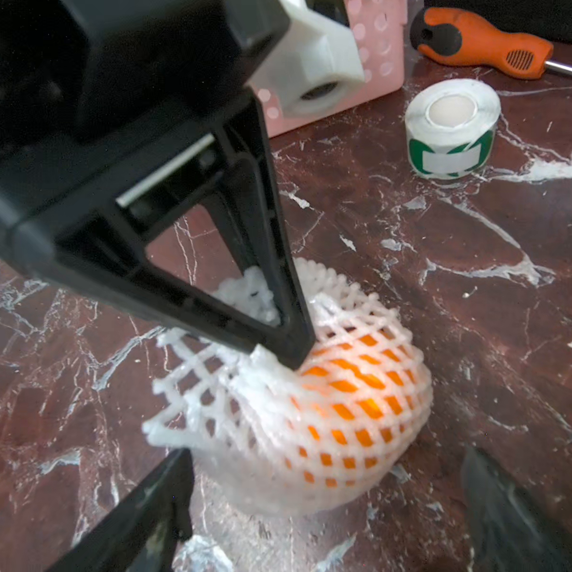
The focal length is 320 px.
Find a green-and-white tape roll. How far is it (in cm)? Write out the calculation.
Position in the image: (452, 114)
Endpoints: (451, 79), (455, 178)
Apparent size = √((455 − 451)² + (178 − 79)²) = 99 px
Real size ≈ 5.9 cm
Depth = focal length × real size ÷ apparent size = 320 × 5.9 ÷ 99 = 19.1 cm
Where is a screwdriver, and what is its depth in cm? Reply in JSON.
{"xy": [452, 34], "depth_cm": 22.9}
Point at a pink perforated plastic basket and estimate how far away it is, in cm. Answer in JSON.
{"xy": [375, 26], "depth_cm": 20.8}
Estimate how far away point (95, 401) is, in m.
0.211
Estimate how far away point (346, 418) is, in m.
0.111
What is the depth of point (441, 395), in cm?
15.7
